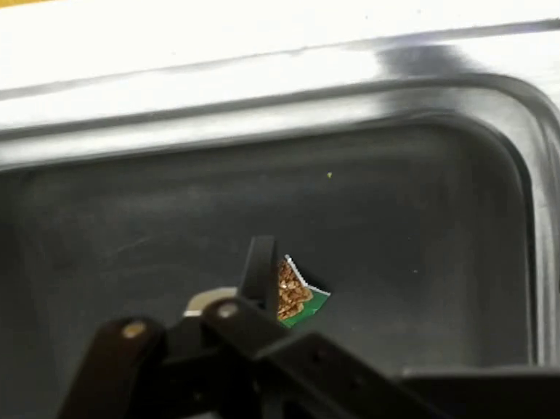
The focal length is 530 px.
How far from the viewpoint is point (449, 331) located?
0.43m

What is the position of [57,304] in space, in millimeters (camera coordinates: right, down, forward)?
(-183, 78, 455)

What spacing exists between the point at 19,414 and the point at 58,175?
18.0 cm

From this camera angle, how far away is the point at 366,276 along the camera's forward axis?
0.43m

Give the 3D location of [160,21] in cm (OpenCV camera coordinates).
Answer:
(-5.9, -9.4, 26.7)

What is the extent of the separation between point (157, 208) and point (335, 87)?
218 mm

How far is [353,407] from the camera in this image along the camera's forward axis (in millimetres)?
80

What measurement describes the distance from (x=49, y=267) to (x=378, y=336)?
275 millimetres

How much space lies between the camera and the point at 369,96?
0.27m

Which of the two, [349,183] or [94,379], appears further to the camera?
[349,183]

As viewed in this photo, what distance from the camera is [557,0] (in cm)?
24.0

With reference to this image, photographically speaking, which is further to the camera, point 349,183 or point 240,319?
point 349,183

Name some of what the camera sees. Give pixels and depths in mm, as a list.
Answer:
- packet (295, 296): 435 mm

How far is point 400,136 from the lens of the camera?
0.39m

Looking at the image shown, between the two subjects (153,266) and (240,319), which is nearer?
(240,319)

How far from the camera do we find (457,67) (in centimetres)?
25.2

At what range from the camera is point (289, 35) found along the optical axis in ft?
0.85

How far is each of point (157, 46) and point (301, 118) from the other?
80 millimetres
